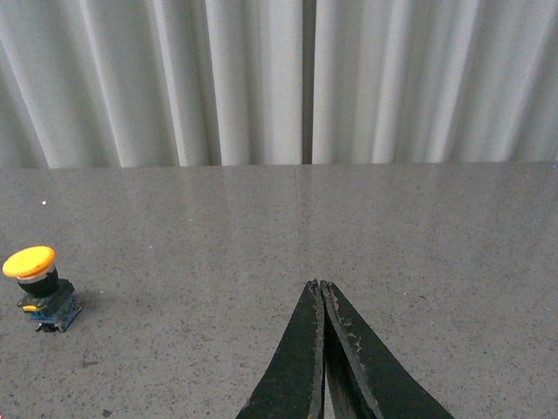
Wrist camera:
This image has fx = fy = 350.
### what's the real distance the surface at (173, 246) to the surface at (436, 404)
Use cm.
The actual distance between the surface at (173, 246) and the surface at (436, 404) is close to 42.7 centimetres.

### How far from the camera would you say the surface at (307, 310) is? Use cm.
Looking through the camera, the surface at (307, 310) is about 8.3 centimetres away.

### Which one is closer up, the surface at (19, 325) or the surface at (139, 394)?
The surface at (19, 325) and the surface at (139, 394) differ in depth, and the closer of them is the surface at (139, 394).

### What is the range offset of the surface at (394, 310) behind the surface at (436, 404)? Use cm.
The range offset of the surface at (394, 310) beyond the surface at (436, 404) is 29.5 centimetres.

### Checking: how far is the surface at (529, 224) from my camera right now? Use cm.
In camera coordinates, the surface at (529, 224) has a depth of 48.7 centimetres.

### Range to the surface at (173, 246)? Use cm.
The surface at (173, 246) sits 45.2 centimetres from the camera.

### How far off is the surface at (394, 310) from the surface at (529, 224)? Use cm.
The straight-line distance between the surface at (529, 224) and the surface at (394, 310) is 28.5 centimetres.

